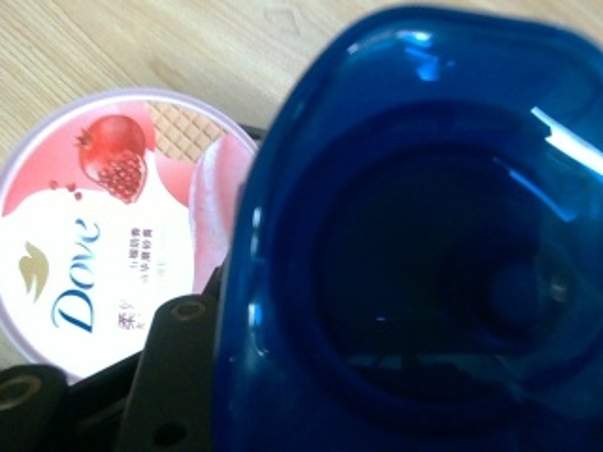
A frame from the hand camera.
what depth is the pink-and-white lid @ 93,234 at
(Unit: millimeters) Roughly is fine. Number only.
129
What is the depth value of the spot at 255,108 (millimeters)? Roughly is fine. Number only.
205
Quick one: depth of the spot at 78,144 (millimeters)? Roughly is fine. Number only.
131
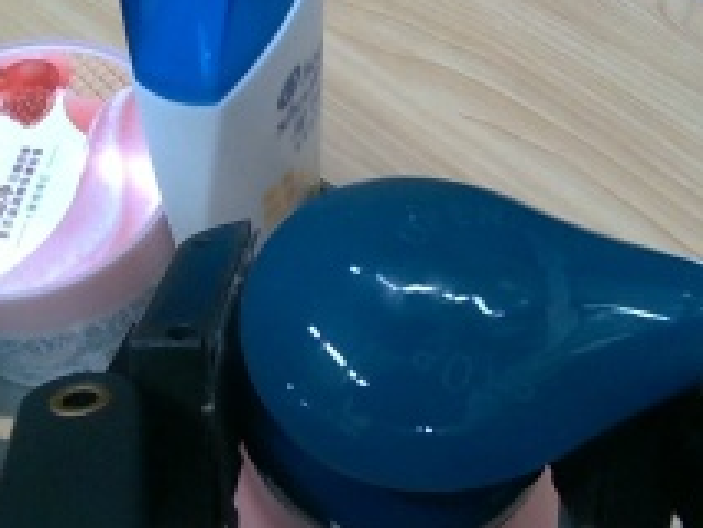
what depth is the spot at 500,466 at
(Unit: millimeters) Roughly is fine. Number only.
71
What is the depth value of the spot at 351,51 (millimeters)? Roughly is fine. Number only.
334
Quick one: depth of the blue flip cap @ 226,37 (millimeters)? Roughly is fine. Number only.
131
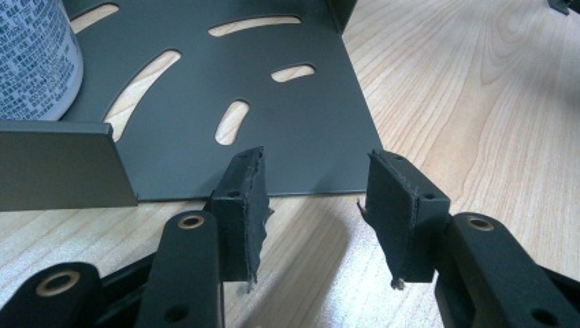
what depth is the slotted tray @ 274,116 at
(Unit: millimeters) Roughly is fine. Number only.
130
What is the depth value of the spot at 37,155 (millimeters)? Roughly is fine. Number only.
67
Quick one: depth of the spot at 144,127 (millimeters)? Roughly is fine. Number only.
111
